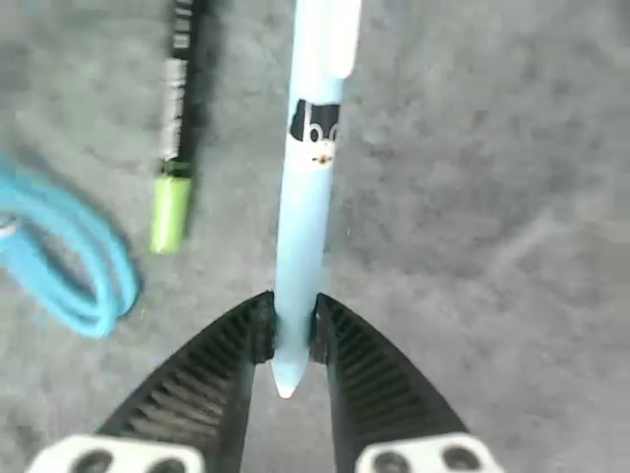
Q: depth of the spot at pixel (590, 347) relative to the light blue pen at (304, 198), how much more
Reply in plain English.
A: By about 72 mm.
Q: What's the distance from my viewpoint to the spot at pixel (246, 317)? Reply in plain English.
A: 117 mm, roughly.
Q: Estimate the distance that separates the spot at pixel (590, 347) and the light blue pen at (304, 198). Reply in plain English.
A: That's roughly 141 mm.
